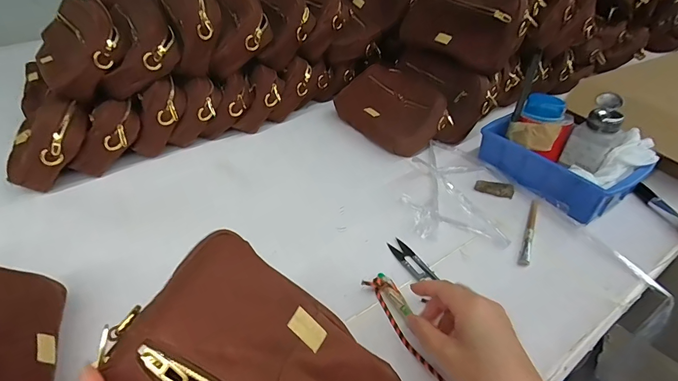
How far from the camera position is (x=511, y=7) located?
580 mm

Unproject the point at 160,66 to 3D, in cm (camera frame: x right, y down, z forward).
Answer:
(-26.1, -18.1, 55.6)

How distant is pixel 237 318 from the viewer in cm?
22.5

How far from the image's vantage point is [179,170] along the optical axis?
1.972 feet

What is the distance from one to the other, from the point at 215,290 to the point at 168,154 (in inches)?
18.59

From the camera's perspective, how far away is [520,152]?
1.783 feet

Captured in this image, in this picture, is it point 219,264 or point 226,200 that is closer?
point 219,264

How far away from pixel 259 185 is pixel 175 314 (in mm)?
384

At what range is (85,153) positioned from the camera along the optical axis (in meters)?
0.544

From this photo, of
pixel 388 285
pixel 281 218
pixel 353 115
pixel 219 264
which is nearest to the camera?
pixel 219 264

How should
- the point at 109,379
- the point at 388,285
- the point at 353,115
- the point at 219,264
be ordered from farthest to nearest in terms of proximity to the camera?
the point at 353,115
the point at 388,285
the point at 219,264
the point at 109,379

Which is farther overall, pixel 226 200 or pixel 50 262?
pixel 226 200

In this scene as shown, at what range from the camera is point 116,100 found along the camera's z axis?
0.558m

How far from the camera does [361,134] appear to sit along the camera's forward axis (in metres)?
0.676

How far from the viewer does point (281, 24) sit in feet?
2.135

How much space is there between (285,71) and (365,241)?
14.58 inches

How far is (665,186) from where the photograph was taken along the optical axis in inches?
23.36

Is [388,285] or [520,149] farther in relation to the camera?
[520,149]

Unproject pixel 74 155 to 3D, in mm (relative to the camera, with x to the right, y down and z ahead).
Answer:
(-371, -49, 535)

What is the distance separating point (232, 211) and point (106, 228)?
0.541 feet

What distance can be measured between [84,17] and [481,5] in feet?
1.945

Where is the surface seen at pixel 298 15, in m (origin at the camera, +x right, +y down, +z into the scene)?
(-0.068, -0.295, 0.644)

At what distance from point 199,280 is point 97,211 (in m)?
0.405
